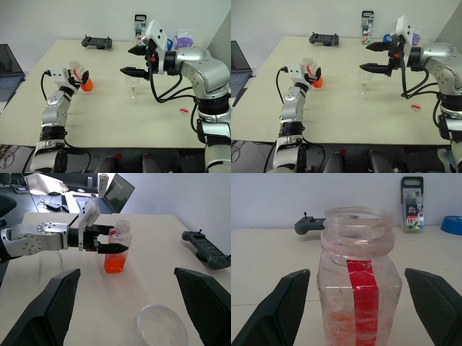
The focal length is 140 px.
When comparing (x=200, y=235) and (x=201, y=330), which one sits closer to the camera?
(x=201, y=330)

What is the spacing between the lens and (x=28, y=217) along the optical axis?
566 mm

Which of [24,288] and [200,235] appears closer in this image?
[24,288]

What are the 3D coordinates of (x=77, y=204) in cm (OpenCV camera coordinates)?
(-29.4, -43.1, 110.3)

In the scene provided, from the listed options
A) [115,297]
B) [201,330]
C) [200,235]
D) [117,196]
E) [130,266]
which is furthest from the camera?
[117,196]

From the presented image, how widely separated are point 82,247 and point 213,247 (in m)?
0.507

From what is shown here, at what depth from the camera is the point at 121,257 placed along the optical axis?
1.313 feet

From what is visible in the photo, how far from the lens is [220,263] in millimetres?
480

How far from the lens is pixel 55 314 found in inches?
2.51

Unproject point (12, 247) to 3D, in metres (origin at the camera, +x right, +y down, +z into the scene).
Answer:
(-0.217, -0.027, 0.297)

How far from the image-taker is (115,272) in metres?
0.434

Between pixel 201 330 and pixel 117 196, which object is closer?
pixel 201 330

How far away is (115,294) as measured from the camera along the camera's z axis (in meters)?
0.378

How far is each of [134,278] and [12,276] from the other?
1.079 ft

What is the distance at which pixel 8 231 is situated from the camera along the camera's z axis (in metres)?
0.303

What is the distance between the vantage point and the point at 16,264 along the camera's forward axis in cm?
38.4

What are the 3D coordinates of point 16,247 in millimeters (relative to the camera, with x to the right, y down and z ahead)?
(-212, -25, 301)

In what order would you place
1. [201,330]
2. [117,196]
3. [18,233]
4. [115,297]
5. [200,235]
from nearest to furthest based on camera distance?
[201,330] → [18,233] → [115,297] → [200,235] → [117,196]

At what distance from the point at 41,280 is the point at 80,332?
0.170 meters

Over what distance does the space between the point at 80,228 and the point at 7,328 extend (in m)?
0.249

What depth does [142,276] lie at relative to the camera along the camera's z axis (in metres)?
0.443

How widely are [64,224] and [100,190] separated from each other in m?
1.037
